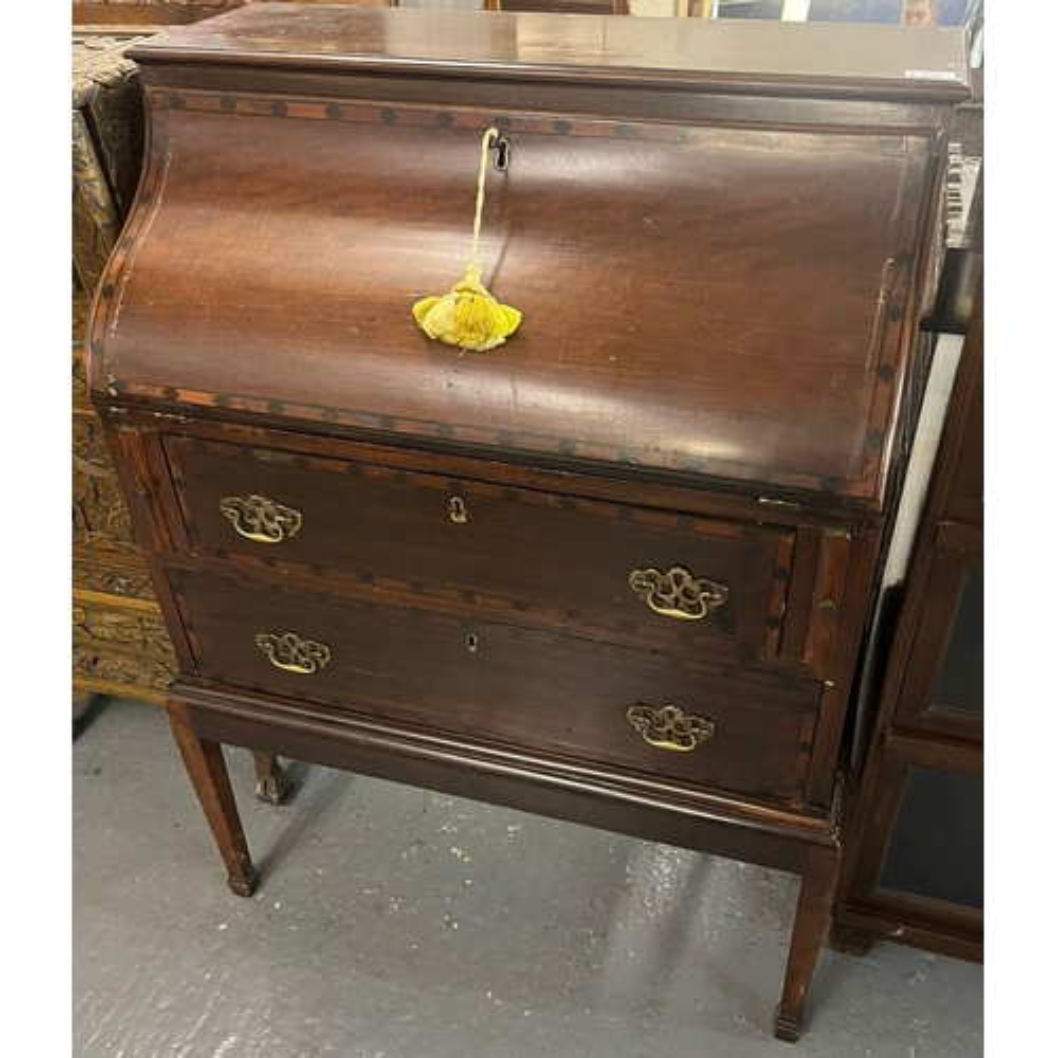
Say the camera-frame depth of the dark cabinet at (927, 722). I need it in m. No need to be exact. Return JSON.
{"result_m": 1.73}
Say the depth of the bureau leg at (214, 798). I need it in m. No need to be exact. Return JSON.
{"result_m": 1.97}
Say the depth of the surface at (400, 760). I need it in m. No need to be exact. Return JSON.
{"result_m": 1.81}
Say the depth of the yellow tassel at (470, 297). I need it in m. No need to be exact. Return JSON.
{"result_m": 1.52}
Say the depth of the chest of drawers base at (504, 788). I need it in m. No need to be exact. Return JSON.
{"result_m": 1.77}
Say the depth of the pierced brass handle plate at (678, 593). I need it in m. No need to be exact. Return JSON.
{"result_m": 1.56}
